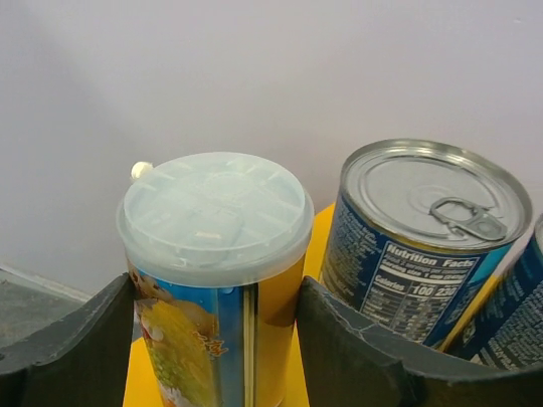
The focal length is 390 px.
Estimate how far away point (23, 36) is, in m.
0.386
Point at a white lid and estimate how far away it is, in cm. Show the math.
Position in the image: (213, 220)
Endpoints: (117, 220), (312, 220)
Span in the image = 312 − 117 = 195 px
Physical span ≈ 6.1 cm
Depth = focal length × physical span / span in the image = 390 × 6.1 / 195 = 12.2 cm
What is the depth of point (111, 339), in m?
0.112
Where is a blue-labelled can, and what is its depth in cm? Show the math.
Position in the image: (429, 215)
Endpoints: (341, 186), (489, 275)
Span in the image = √((489 − 341)² + (275 − 186)²) = 173 px
Physical span ≈ 7.7 cm
Depth = focal length × physical span / span in the image = 390 × 7.7 / 173 = 17.4 cm
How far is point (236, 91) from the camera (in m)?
0.345
